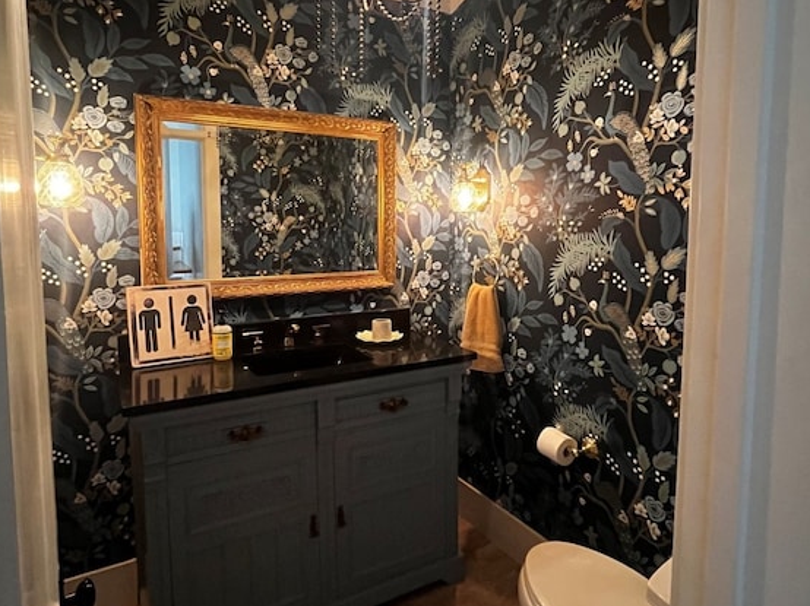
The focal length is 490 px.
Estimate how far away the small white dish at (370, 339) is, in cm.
216.7
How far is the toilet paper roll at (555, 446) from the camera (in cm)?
182.0
